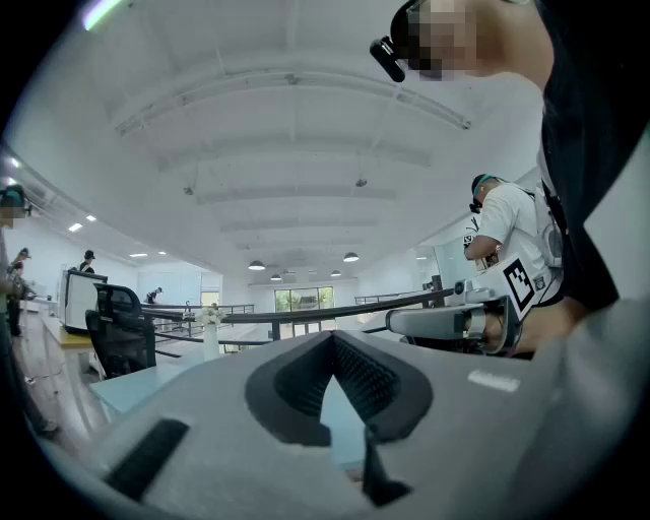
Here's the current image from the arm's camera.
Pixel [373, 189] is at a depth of 141.5 in.
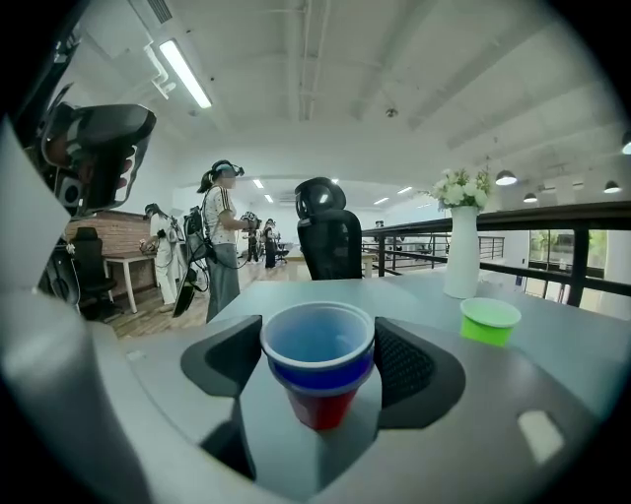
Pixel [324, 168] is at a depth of 110.4 in.
